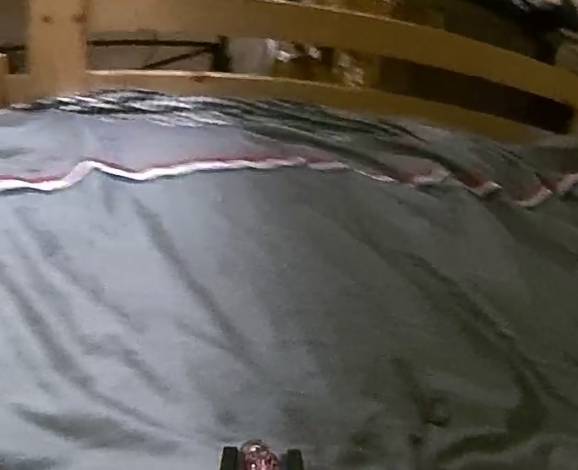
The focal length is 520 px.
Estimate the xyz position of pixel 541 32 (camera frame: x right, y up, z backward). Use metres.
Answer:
(0.525, 0.454, -0.961)

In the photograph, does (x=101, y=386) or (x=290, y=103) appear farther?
(x=290, y=103)

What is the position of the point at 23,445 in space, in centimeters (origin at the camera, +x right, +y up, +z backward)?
(-16.5, -12.3, -27.2)

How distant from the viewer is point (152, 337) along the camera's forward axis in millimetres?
342

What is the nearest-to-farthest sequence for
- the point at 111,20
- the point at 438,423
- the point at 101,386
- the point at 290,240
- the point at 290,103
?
the point at 101,386 < the point at 438,423 < the point at 290,240 < the point at 111,20 < the point at 290,103

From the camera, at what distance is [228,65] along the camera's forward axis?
1889 millimetres

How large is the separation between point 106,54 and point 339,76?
1.08 metres

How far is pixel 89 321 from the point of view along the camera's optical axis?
0.35 m

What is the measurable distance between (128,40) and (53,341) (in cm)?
180.8

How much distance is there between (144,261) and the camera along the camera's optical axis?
0.41 meters

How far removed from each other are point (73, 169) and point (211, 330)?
26.7 centimetres

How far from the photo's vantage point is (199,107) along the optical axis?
83.9 cm

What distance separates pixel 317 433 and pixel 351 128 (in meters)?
0.55

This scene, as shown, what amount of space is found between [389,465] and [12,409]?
25.2 centimetres

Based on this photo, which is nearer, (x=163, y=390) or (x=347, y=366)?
(x=163, y=390)

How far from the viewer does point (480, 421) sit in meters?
0.36

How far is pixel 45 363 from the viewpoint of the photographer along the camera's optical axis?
0.32 meters

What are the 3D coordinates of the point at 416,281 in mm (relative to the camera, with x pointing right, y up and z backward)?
(117, -40, -469)

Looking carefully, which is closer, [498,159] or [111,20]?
[498,159]

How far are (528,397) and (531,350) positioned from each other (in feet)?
0.14

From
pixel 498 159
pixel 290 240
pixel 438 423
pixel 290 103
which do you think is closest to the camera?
pixel 438 423

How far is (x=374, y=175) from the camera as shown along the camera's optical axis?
615 mm

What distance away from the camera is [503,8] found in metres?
0.92
